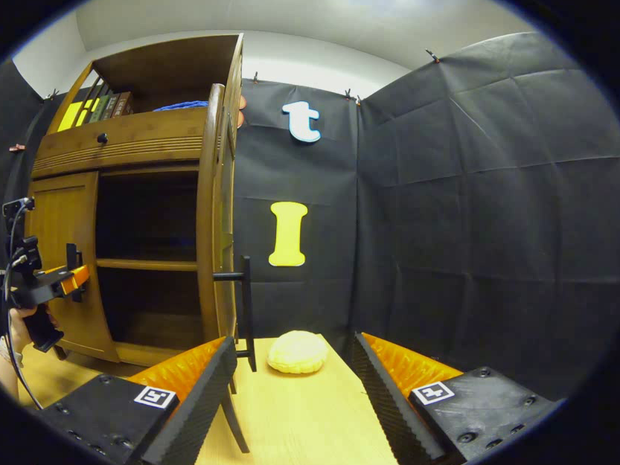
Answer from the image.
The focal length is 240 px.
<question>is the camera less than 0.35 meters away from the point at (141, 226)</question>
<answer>No</answer>
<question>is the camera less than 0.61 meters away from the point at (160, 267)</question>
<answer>Yes</answer>
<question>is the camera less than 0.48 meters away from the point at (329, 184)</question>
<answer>No</answer>
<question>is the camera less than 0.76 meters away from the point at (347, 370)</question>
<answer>Yes</answer>
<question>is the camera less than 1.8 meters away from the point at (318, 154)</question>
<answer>Yes</answer>
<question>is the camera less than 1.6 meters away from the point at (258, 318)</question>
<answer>Yes</answer>
